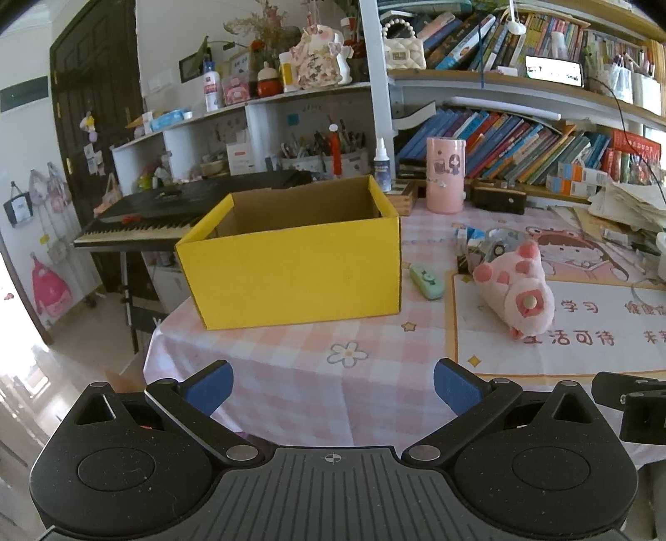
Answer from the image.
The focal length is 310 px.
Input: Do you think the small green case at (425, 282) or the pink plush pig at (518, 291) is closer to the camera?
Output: the pink plush pig
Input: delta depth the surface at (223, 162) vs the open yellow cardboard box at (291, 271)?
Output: 73.3 centimeters
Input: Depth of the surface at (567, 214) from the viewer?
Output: 60.3 centimeters
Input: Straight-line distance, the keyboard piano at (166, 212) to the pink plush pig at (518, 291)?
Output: 93.5 centimeters
